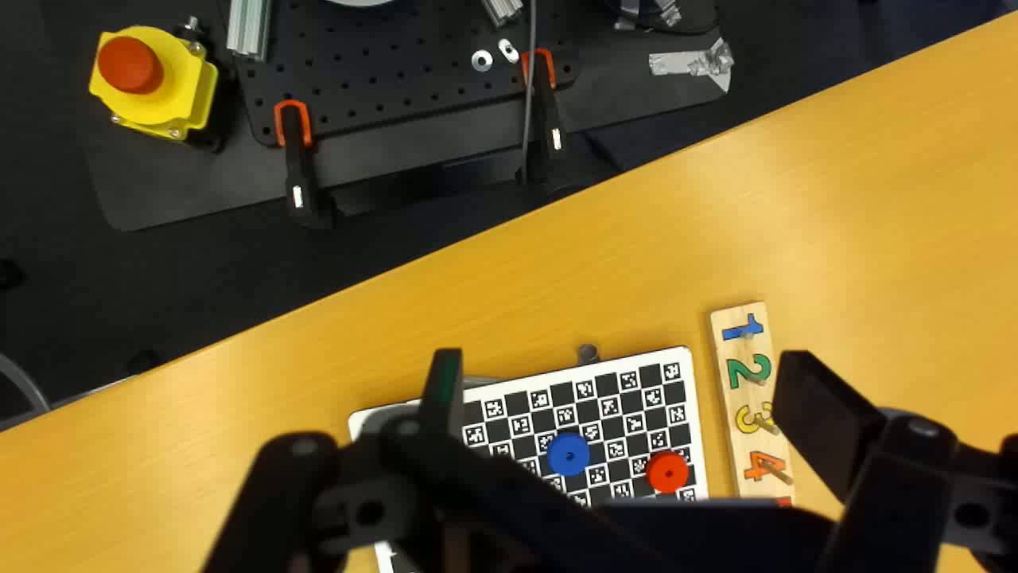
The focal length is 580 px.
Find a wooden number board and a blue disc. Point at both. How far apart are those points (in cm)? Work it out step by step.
Wooden number board: pixel (740, 325), depth ≈ 52.2 cm
Blue disc: pixel (567, 448), depth ≈ 50.0 cm
Difference in the image plane ≈ 18.9 cm
Depth difference = 52.2 − 50.0 = 2.2 cm
Straight-line distance = √(difference in the image plane² + depth difference²) = √(18.9² + 2.2²) = 19.0 cm
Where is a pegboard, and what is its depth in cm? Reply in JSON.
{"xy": [372, 64], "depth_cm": 51.4}
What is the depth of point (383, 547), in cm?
50.5
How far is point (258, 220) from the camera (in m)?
1.477
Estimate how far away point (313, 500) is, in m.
0.094
